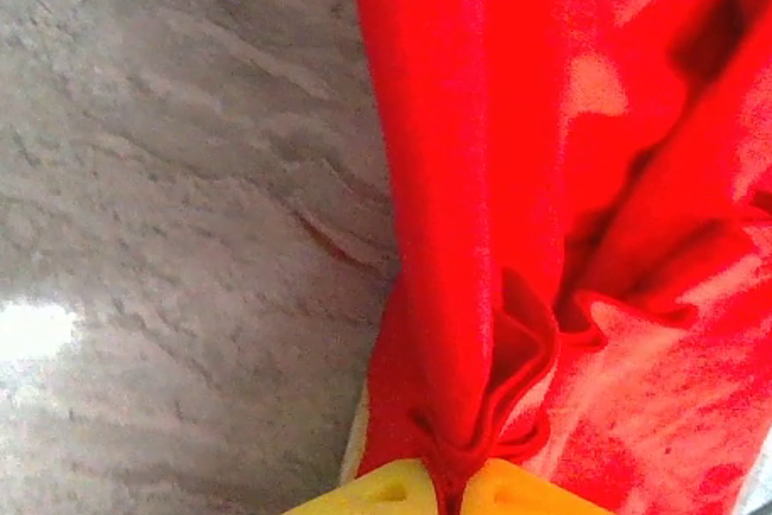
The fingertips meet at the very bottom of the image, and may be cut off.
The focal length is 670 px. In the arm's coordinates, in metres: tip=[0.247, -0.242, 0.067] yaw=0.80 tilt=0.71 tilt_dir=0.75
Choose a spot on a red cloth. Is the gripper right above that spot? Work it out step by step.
Red cloth: at (610, 32)
Where the gripper would land: (263, 331)
Offset right in the picture ~ 0.082 m
Offset up in the picture ~ 0.050 m
Picture right, in the arm's axes = (cos(yaw), sin(yaw)) = (cos(0.80), sin(0.80)) = (0.697, 0.717)
Picture up, in the arm's axes = (-sin(yaw), cos(yaw)) = (-0.717, 0.697)
Move = offset right * picture right + offset up * picture up = 0.082 * (0.697, 0.717) + 0.050 * (-0.717, 0.697) = (0.021, 0.094) m
Goal = tip + move = (0.247, -0.242) + (0.021, 0.094) = (0.268, -0.148) m
Distance to move = sqrt(0.021**2 + 0.094**2) = 0.096 m
Lined up (within 0.02 m)? 0.096 >= 0.02, so no
